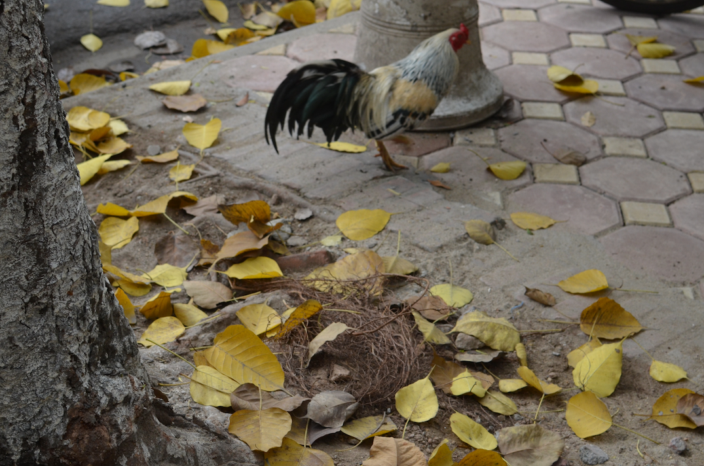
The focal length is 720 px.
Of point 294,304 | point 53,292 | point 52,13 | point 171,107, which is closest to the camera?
point 53,292

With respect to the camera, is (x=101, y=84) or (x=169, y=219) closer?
(x=169, y=219)

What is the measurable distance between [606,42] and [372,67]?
4.75ft

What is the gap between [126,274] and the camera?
2044 millimetres

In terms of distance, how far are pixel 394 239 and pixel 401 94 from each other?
0.63m

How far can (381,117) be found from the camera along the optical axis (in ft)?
8.65

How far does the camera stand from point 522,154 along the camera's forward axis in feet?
9.48

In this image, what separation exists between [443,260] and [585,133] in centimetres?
122

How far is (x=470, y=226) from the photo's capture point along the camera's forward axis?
2.33 metres

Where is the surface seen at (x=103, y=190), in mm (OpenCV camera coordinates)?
(-893, -152, 2587)

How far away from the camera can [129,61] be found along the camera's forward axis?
12.6 feet

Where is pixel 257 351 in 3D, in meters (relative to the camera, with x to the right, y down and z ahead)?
(-0.20, 0.25, 1.54)

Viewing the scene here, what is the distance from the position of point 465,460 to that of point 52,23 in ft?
11.7

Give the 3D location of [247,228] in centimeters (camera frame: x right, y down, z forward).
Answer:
(-33, -2, 229)

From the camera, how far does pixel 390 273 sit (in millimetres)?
1996

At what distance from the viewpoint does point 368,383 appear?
1.66 m

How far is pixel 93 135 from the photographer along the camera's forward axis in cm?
276

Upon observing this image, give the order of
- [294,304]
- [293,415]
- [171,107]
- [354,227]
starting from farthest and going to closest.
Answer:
[171,107] > [354,227] > [294,304] > [293,415]

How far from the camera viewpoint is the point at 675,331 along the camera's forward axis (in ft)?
6.58

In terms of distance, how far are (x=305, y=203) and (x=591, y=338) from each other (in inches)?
40.9

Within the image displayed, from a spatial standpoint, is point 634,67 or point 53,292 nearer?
point 53,292

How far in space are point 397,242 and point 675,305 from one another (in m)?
0.83

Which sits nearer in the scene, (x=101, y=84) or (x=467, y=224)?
(x=467, y=224)
